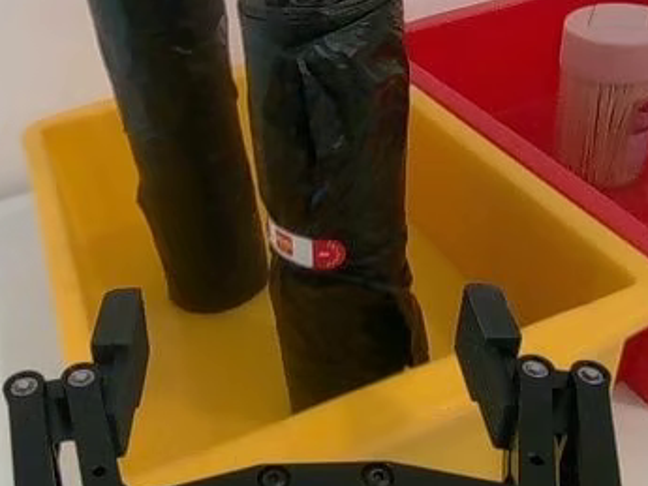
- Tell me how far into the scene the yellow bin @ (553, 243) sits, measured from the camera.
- 25.9 cm
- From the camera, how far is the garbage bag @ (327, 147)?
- 18.6 cm
